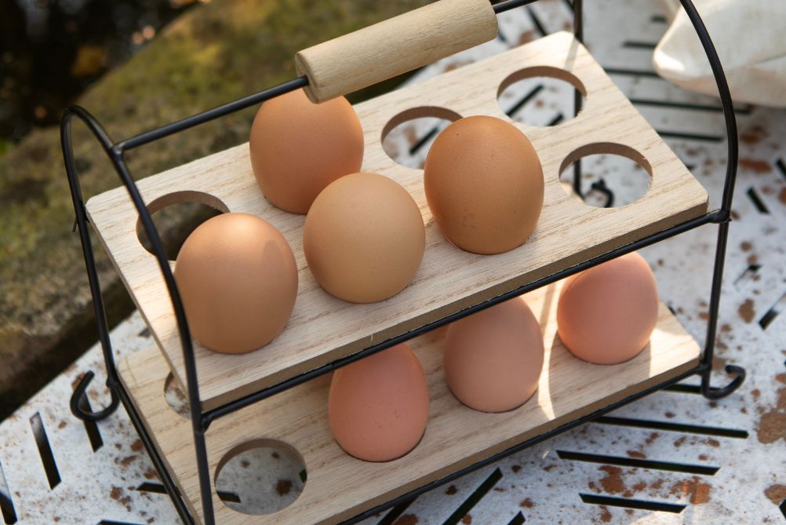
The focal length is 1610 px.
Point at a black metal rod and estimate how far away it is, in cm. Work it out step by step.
Position in the image: (454, 318)
Endpoints: (203, 420), (718, 215)
Size in pixels = sqrt((718 - 203)^2 + (420 - 215)^2) = 554 px
Actual size ≈ 18.6 cm
Distance = focal length * actual size / size in pixels = 1610 * 18.6 / 554 = 54.1 cm
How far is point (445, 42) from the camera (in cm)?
52.5
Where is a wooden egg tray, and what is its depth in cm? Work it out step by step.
Position in the image: (440, 264)
Endpoints: (138, 306), (662, 140)
Size in pixels = sqrt((662 - 138)^2 + (306 - 140)^2) = 550 px
Actual size ≈ 19.1 cm
Distance = focal length * actual size / size in pixels = 1610 * 19.1 / 550 = 55.9 cm
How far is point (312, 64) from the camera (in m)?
0.511
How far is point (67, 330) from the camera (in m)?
0.698
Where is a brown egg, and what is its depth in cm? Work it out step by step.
Position in the image: (236, 282)
Endpoints: (234, 213), (239, 353)
Size in pixels = sqrt((239 - 234)^2 + (353 - 213)^2) = 140 px
Actual size ≈ 4.5 cm
Distance = focal length * actual size / size in pixels = 1610 * 4.5 / 140 = 51.8 cm
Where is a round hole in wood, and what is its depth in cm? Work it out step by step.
Position in the image: (607, 174)
Endpoints: (559, 171), (651, 177)
Size in pixels = sqrt((651 - 559)^2 + (177 - 171)^2) = 92 px
Actual size ≈ 4.1 cm
Distance = focal length * actual size / size in pixels = 1610 * 4.1 / 92 = 71.7 cm
